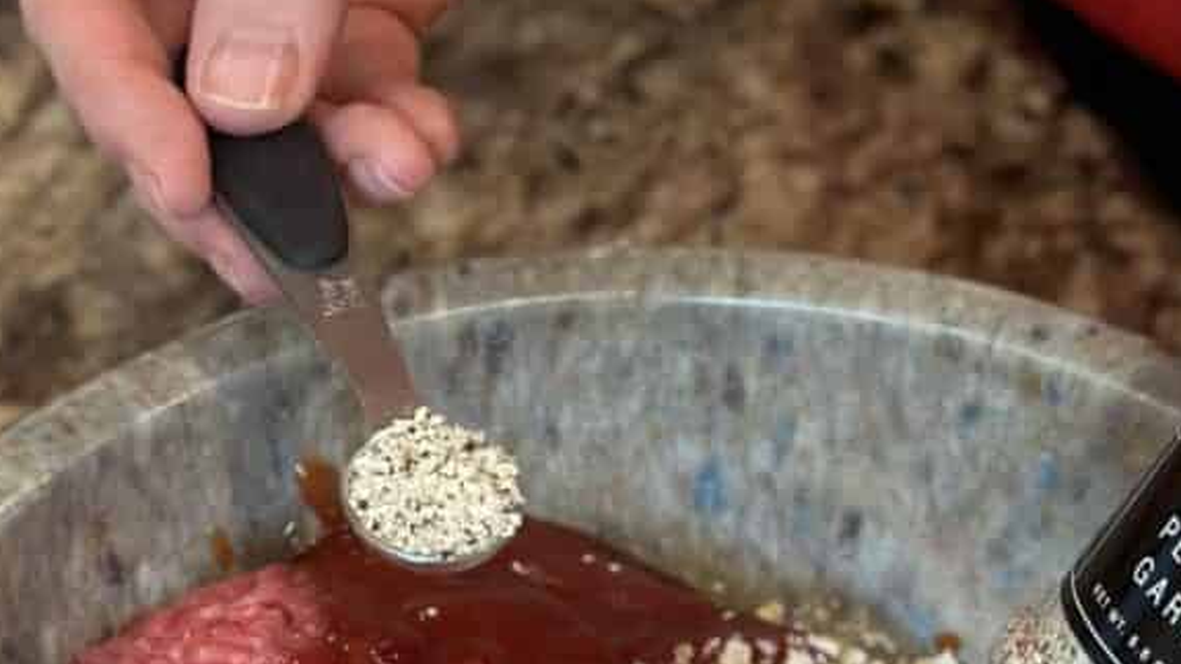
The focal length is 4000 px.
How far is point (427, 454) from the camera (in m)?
0.641
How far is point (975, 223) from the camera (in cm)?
86.8
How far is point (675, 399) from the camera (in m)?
0.685
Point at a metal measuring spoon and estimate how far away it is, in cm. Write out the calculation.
Position in the image: (343, 310)
Edges: (250, 137), (468, 563)
Size in the image = sqrt((468 - 250)**2 + (563 - 137)**2) = 479 px
Actual size ~ 7.7 cm
Distance = focal length * actual size / size in the image = 4000 * 7.7 / 479 = 64.3 cm
